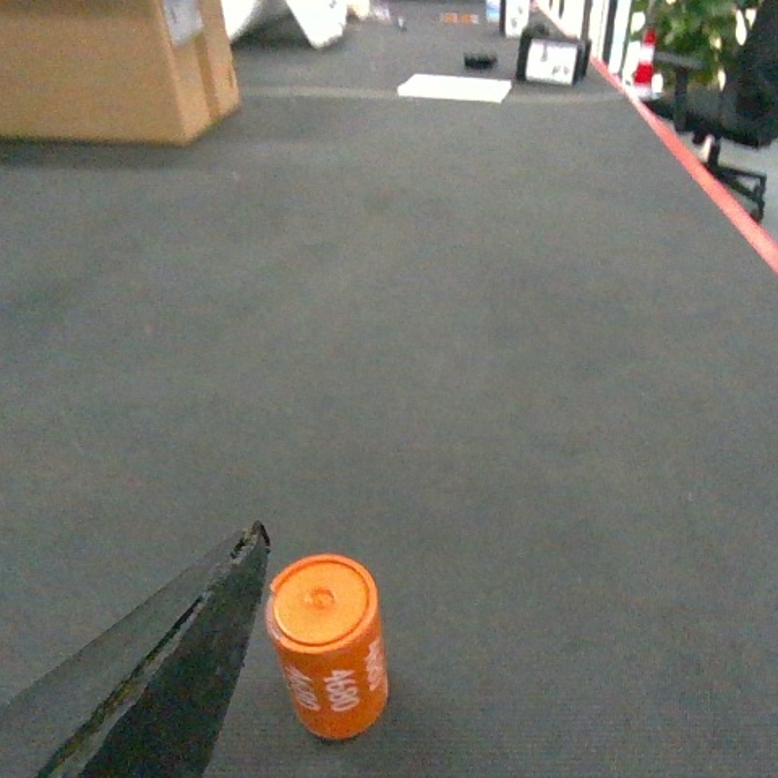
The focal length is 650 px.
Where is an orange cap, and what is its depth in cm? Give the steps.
Pixel: (329, 647)
Opposite edges: (276, 653), (382, 641)
Span in the image = √((382 − 276)² + (653 − 641)²) = 107 px
Physical span ≈ 4.2 cm
Distance = focal length × physical span ÷ span in the image = 650 × 4.2 ÷ 107 = 25.5 cm
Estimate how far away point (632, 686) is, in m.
0.320
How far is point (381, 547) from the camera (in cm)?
38.4
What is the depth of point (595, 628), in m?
0.346
